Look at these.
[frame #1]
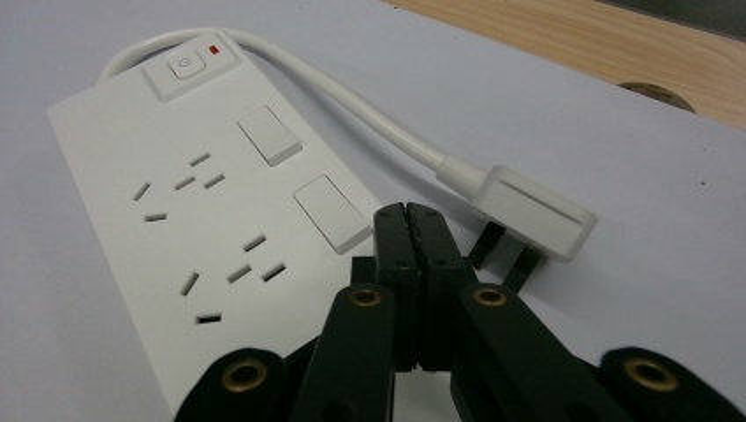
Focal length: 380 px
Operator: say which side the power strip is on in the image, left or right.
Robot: Left.
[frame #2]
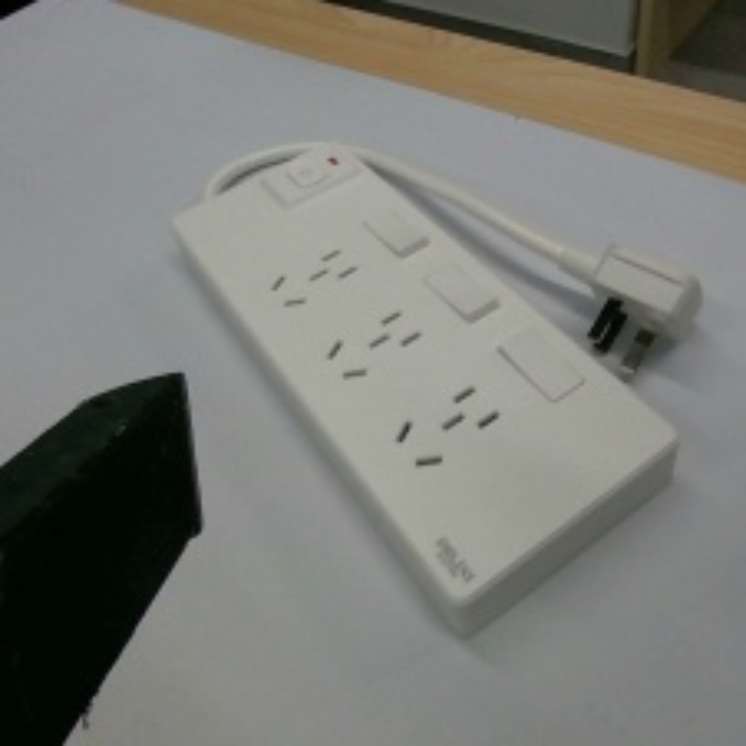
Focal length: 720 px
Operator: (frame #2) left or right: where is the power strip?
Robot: Right.
